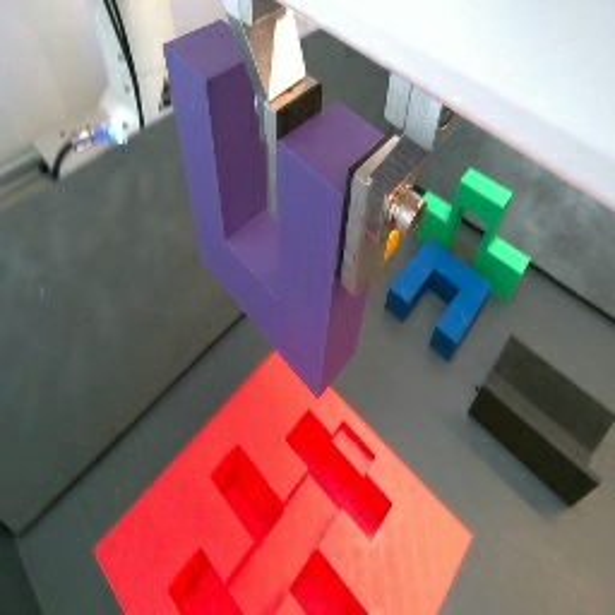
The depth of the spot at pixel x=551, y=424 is 16.8 inches.
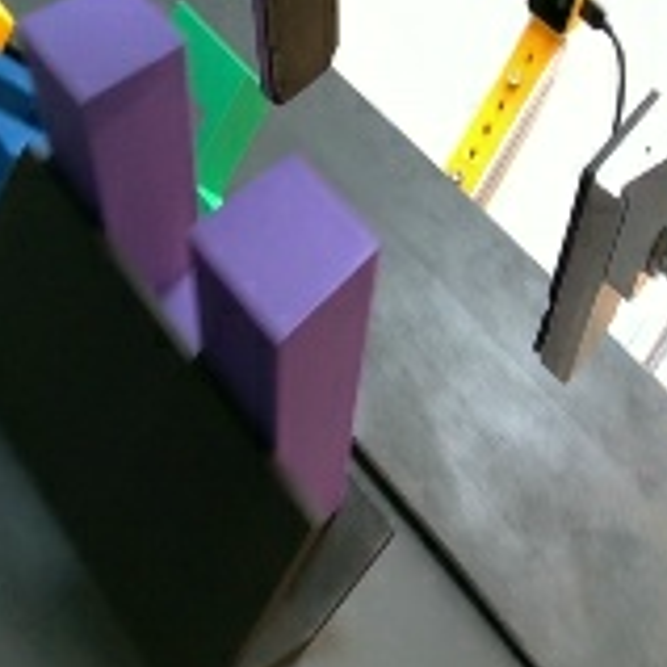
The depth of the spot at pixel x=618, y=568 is 14.7 inches.
